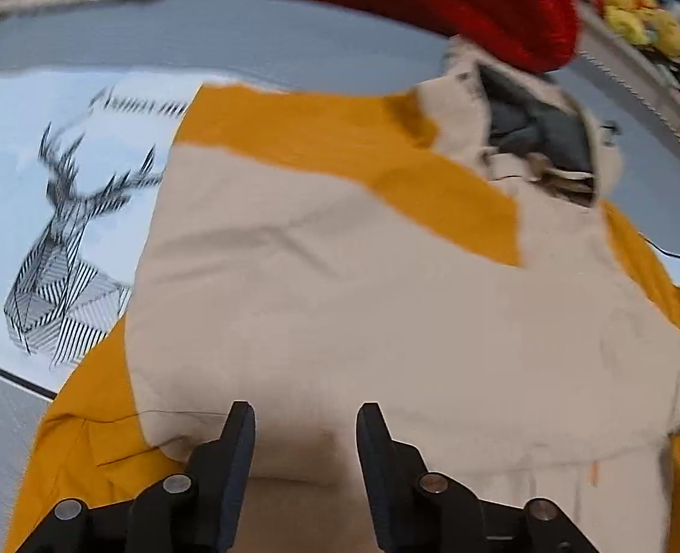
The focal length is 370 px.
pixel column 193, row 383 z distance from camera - 16.3 centimeters
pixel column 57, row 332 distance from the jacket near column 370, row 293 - 19.1 centimeters
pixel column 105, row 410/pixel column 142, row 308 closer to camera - pixel column 105, row 410
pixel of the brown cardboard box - not found
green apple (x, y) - not in the image
